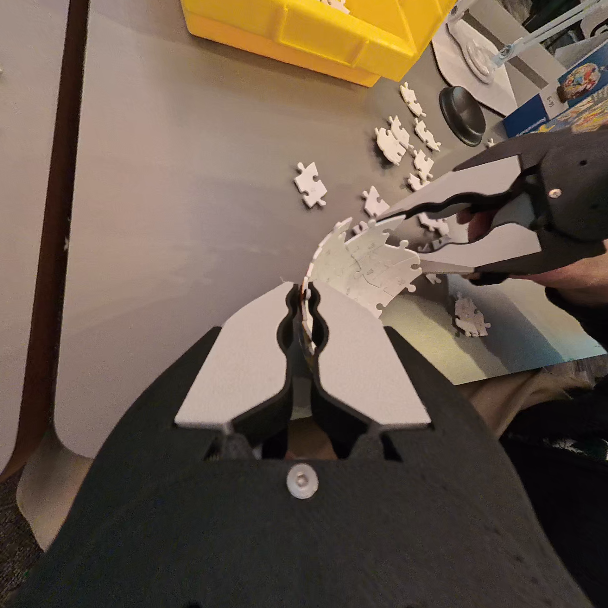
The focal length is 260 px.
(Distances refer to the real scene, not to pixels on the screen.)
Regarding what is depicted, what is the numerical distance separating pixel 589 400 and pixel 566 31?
442.9 cm

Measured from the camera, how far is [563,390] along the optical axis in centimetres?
32.3

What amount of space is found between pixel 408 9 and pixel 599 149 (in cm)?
20.9

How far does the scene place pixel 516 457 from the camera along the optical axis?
0.789ft

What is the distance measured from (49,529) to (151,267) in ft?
0.500

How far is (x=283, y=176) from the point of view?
0.673 feet

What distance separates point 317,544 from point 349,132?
298mm

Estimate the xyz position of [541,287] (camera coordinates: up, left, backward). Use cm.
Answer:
(2.3, -33.8, -36.4)

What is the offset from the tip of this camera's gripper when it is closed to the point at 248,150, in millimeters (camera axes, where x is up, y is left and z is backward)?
(108, 43, -53)

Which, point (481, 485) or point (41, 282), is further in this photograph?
point (41, 282)

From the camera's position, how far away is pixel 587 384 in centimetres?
33.8

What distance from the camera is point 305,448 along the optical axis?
178 millimetres

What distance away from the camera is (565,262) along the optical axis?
169mm

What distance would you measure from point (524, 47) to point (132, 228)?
0.656 m

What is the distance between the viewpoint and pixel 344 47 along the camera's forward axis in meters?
0.211

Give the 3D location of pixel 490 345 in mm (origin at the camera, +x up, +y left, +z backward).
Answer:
(-46, -206, -282)

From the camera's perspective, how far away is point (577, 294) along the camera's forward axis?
23.9cm

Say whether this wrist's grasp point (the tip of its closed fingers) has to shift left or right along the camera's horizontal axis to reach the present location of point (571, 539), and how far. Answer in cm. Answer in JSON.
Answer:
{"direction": "right", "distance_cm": 18.3}

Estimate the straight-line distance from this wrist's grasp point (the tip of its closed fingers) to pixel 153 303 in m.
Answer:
0.087

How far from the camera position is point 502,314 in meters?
0.305

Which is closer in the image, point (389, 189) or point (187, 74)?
point (187, 74)

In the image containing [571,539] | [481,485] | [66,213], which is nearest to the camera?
[481,485]

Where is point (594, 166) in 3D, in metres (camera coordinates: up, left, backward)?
(0.088, -0.186, -0.163)

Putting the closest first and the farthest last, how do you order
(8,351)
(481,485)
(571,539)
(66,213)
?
(481,485) < (8,351) < (66,213) < (571,539)

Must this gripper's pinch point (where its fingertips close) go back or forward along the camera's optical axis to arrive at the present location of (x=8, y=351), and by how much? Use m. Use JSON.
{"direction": "back", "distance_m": 0.019}
